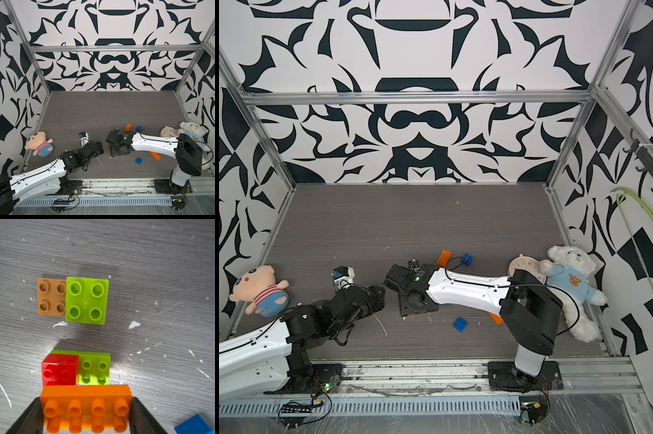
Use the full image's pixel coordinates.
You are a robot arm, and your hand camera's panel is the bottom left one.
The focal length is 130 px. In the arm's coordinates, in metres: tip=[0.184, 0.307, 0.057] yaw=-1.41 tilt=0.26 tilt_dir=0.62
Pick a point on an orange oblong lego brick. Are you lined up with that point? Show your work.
Orange oblong lego brick: pixel (85, 409)
Where the gripper would land: (91, 403)
Gap right in the image ≈ -0.004 m
Gap up in the image ≈ 0.002 m
Image right, in the arm's axes = (cos(yaw), sin(yaw)) = (cos(-1.41), sin(-1.41)) = (0.160, -0.987)
Image up, in the arm's axes = (-sin(yaw), cos(yaw)) = (0.987, 0.160)
Move = gap right × image right + gap up × image up = -0.004 × (0.160, -0.987) + 0.002 × (0.987, 0.160) = (0.001, 0.004) m
New position = tip + move = (0.184, 0.307) + (0.001, 0.004) = (0.185, 0.311) m
Distance to move = √(0.001² + 0.004²) = 0.004 m
Lined up (within 0.02 m)? 0.004 < 0.02, so yes
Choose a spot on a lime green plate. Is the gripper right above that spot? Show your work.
Lime green plate: pixel (94, 368)
Where the gripper would land: (91, 403)
Gap right in the image ≈ -0.001 m
Gap up in the image ≈ 0.009 m
Image right, in the arm's axes = (cos(yaw), sin(yaw)) = (cos(-1.41), sin(-1.41)) = (0.160, -0.987)
Image up, in the arm's axes = (-sin(yaw), cos(yaw)) = (0.987, 0.160)
Move = gap right × image right + gap up × image up = -0.001 × (0.160, -0.987) + 0.009 × (0.987, 0.160) = (0.009, 0.002) m
New position = tip + move = (0.184, 0.307) + (0.009, 0.002) = (0.193, 0.309) m
Distance to move = √(0.009² + 0.002²) = 0.009 m
Lined up (within 0.02 m)? 0.009 < 0.02, so yes
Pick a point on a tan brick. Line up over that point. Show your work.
Tan brick: pixel (51, 299)
Where the gripper would land: (91, 403)
Gap right in the image ≈ -0.041 m
Gap up in the image ≈ 0.071 m
Image right, in the arm's axes = (cos(yaw), sin(yaw)) = (cos(-1.41), sin(-1.41)) = (0.160, -0.987)
Image up, in the arm's axes = (-sin(yaw), cos(yaw)) = (0.987, 0.160)
Move = gap right × image right + gap up × image up = -0.041 × (0.160, -0.987) + 0.071 × (0.987, 0.160) = (0.064, 0.052) m
New position = tip + move = (0.184, 0.307) + (0.064, 0.052) = (0.248, 0.359) m
Distance to move = √(0.064² + 0.052²) = 0.082 m
Lined up before the move (within 0.02 m)? 0.082 ≥ 0.02, so no
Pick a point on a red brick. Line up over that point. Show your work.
Red brick: pixel (59, 369)
Where the gripper would land: (91, 403)
Gap right in the image ≈ -0.031 m
Gap up in the image ≈ 0.015 m
Image right, in the arm's axes = (cos(yaw), sin(yaw)) = (cos(-1.41), sin(-1.41)) = (0.160, -0.987)
Image up, in the arm's axes = (-sin(yaw), cos(yaw)) = (0.987, 0.160)
Move = gap right × image right + gap up × image up = -0.031 × (0.160, -0.987) + 0.015 × (0.987, 0.160) = (0.010, 0.033) m
New position = tip + move = (0.184, 0.307) + (0.010, 0.033) = (0.194, 0.340) m
Distance to move = √(0.010² + 0.033²) = 0.034 m
Lined up before the move (within 0.02 m)? 0.034 ≥ 0.02, so no
